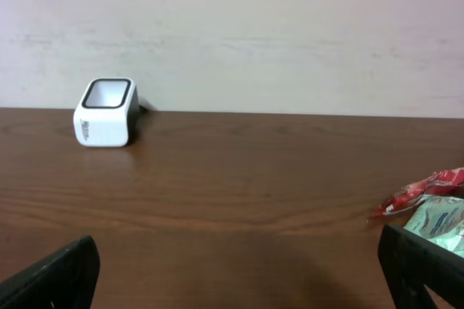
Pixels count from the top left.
> how much further does the gripper need to advance to be level with the green packet at <452, 220>
[metres] Just the number.
0.169
> Must the end effector translate rightward to align with the green packet at <452, 220>? True or false?
true
